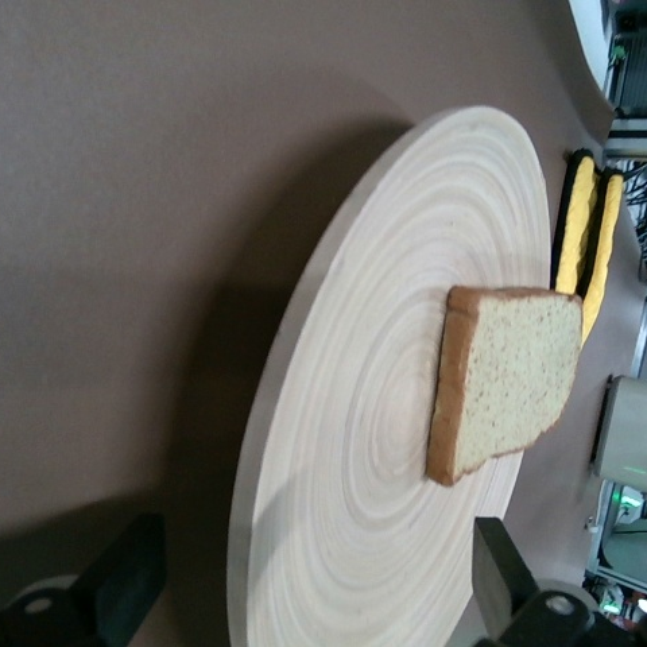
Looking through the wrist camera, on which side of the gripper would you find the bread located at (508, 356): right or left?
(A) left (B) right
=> (B)
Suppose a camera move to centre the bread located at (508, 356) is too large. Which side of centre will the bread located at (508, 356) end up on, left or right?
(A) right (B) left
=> (B)
